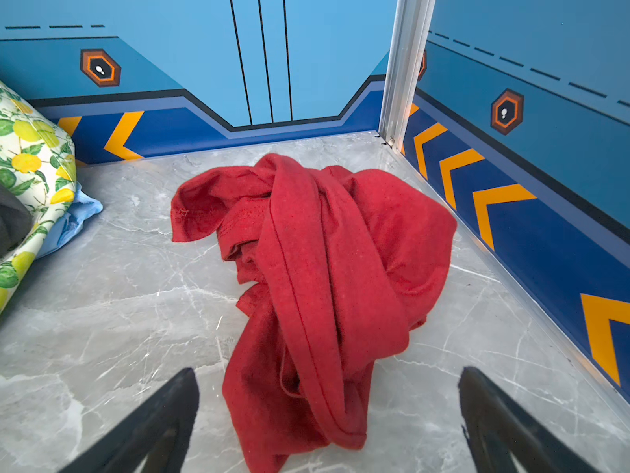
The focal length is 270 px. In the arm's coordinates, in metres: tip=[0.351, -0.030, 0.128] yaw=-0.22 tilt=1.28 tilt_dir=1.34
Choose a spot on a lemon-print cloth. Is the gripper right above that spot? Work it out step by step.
Lemon-print cloth: at (15, 153)
Going straight down, the gripper lands at: (323, 433)
Gap right in the picture: about -0.342 m
Gap up in the picture: about 0.238 m
Picture right, in the arm's axes = (cos(yaw), sin(yaw)) = (cos(-0.22), sin(-0.22)) = (0.976, -0.218)
Picture up, in the arm's axes = (-sin(yaw), cos(yaw)) = (0.218, 0.976)
Move = gap right * picture right + gap up * picture up = -0.342 * (0.976, -0.218) + 0.238 * (0.218, 0.976) = (-0.282, 0.307) m
New position = tip + move = (0.351, -0.030) + (-0.282, 0.307) = (0.069, 0.277) m
Distance to move = sqrt((-0.282)^2 + 0.307^2) = 0.417 m
Lined up (within 0.02 m)? 0.417 >= 0.02, so no
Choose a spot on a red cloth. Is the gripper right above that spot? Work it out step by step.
Red cloth: at (340, 240)
Going straight down, the gripper lands at: (323, 433)
Gap right in the picture: about 0.012 m
Gap up in the picture: about 0.095 m
Picture right, in the arm's axes = (cos(yaw), sin(yaw)) = (cos(-0.22), sin(-0.22)) = (0.976, -0.218)
Picture up, in the arm's axes = (-sin(yaw), cos(yaw)) = (0.218, 0.976)
Move = gap right * picture right + gap up * picture up = 0.012 * (0.976, -0.218) + 0.095 * (0.218, 0.976) = (0.032, 0.090) m
New position = tip + move = (0.351, -0.030) + (0.032, 0.090) = (0.383, 0.060) m
Distance to move = sqrt(0.032^2 + 0.090^2) = 0.096 m
Lined up (within 0.02 m)? 0.096 >= 0.02, so no
